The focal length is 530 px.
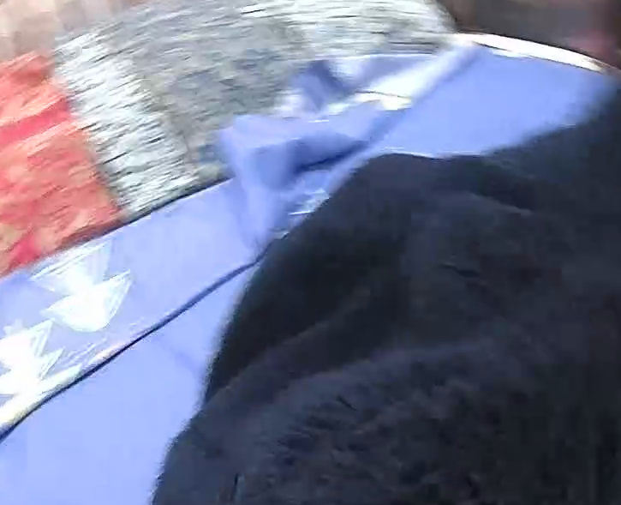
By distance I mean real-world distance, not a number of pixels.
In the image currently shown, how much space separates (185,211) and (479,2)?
30.00 inches

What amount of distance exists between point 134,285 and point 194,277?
2.43 inches

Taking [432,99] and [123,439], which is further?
[432,99]

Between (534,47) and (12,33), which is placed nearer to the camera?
(534,47)

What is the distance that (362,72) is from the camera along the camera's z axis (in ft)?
2.327

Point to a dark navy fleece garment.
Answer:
(587,392)

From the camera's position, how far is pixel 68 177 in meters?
0.525

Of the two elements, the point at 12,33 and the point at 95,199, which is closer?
the point at 95,199

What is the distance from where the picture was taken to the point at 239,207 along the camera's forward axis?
0.562 m

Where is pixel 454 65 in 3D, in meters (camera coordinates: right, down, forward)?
(0.224, -0.301, 0.775)

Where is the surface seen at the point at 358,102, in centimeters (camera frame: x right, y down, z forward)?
(6.2, -19.6, 66.3)

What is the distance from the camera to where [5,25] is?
3.351ft

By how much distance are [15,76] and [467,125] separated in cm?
61.6

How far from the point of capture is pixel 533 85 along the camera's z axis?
27.50 inches

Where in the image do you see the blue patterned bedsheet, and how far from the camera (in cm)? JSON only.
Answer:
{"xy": [65, 485], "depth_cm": 31.3}

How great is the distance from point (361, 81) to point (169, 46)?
0.842ft

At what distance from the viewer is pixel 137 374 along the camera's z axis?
1.300ft

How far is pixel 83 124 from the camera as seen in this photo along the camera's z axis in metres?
0.558

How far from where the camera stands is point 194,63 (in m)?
0.620
